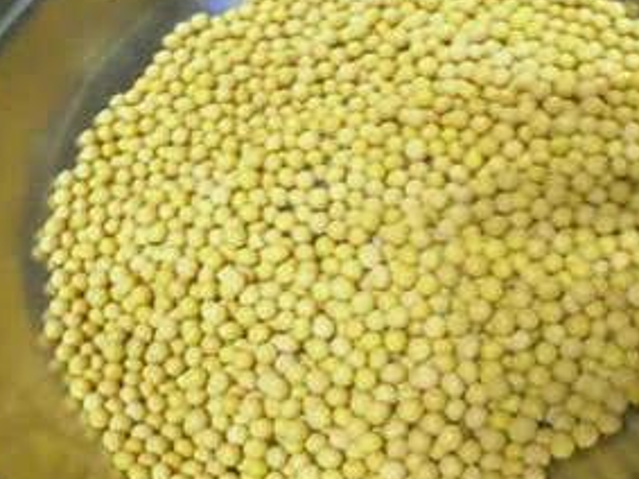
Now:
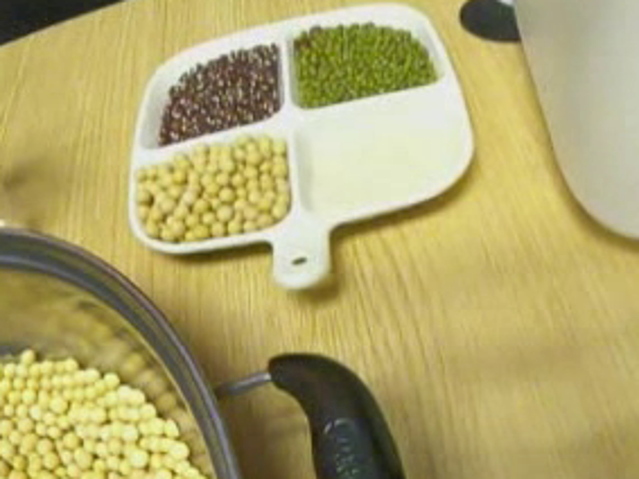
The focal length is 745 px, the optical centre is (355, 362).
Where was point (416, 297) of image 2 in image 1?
out of view
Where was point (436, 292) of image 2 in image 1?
out of view
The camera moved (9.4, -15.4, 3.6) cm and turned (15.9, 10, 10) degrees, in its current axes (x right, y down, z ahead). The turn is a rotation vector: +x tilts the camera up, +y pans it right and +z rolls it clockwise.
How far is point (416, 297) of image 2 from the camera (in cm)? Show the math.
Match in image 1: out of view, so can't triangulate
Depth ~ 27.4 cm
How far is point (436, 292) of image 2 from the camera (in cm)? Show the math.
Match in image 1: out of view, so can't triangulate
Depth ~ 27.4 cm
